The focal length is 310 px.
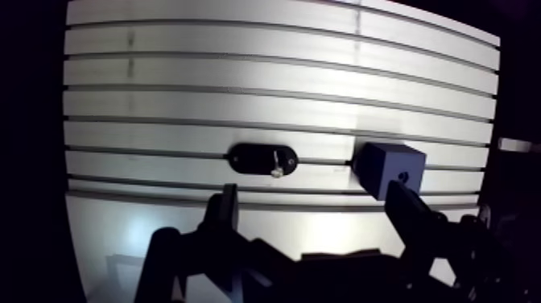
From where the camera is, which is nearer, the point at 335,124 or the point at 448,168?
the point at 335,124

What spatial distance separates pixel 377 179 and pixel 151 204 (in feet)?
1.14

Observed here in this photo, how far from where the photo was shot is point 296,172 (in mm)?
481

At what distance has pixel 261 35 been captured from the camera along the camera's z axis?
1.405 feet

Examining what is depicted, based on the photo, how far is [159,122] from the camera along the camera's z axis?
45.3cm

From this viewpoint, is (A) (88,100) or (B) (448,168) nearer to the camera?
(A) (88,100)

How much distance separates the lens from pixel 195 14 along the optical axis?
0.41 m

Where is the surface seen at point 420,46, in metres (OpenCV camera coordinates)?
(0.272, -0.182, 0.446)

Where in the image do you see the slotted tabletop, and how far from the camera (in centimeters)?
(241,73), 44.0 centimeters

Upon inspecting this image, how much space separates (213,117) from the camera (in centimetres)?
45.2

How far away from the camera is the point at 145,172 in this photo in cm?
46.4

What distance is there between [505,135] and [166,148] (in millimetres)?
2068

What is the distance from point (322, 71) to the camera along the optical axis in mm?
447

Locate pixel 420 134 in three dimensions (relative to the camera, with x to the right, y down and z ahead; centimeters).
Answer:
(28.0, -3.5, 48.2)

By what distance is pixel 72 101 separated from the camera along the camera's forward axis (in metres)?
0.43

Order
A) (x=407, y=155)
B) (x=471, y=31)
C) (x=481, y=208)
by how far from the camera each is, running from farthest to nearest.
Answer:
1. (x=481, y=208)
2. (x=471, y=31)
3. (x=407, y=155)

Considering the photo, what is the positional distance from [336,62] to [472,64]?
29.1 cm

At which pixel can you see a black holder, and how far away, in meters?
(249, 158), 0.457 meters

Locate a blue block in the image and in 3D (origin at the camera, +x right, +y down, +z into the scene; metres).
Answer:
[389, 170], at (0.187, 0.023, 0.417)

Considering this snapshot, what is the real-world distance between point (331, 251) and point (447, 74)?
37.5 cm
